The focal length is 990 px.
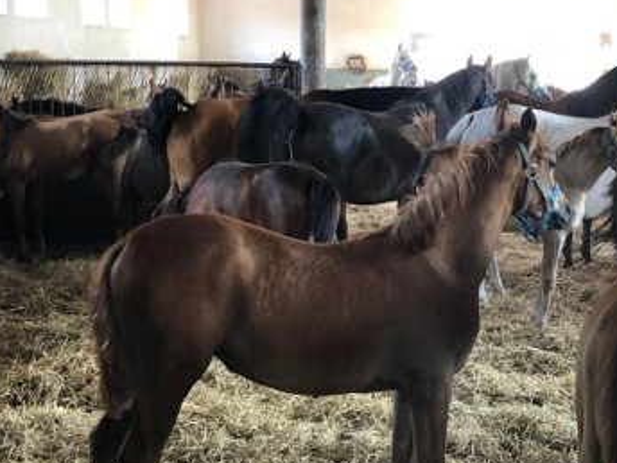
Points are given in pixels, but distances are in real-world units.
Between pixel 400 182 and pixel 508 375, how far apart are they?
136 inches

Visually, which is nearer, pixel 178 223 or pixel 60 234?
pixel 178 223

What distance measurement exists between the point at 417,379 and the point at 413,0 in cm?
2070

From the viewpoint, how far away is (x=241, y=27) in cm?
2370

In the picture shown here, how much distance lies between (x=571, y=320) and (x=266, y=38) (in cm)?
1802

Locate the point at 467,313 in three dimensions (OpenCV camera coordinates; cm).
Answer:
(53, 27, 327)

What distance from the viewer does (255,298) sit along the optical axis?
315cm

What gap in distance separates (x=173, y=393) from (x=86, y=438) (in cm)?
150

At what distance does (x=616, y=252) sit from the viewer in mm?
8705

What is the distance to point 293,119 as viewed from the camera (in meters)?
8.15

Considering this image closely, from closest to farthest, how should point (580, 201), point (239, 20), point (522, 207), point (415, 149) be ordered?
1. point (522, 207)
2. point (580, 201)
3. point (415, 149)
4. point (239, 20)

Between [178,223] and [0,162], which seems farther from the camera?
[0,162]

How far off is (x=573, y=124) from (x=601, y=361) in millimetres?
6560

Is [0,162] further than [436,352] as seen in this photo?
Yes

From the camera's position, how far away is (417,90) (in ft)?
35.9

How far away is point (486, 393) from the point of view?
4.98 metres

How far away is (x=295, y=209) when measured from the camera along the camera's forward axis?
18.5 ft

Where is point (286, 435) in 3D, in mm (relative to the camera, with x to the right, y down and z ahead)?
(-88, 898, 4470)

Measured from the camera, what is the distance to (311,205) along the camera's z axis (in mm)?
5665

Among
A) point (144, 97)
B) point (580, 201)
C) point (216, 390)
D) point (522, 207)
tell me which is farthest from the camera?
point (144, 97)

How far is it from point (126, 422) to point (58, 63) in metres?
9.14

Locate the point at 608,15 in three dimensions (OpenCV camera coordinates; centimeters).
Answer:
(695, -505, 2227)

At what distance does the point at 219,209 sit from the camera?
5843 millimetres
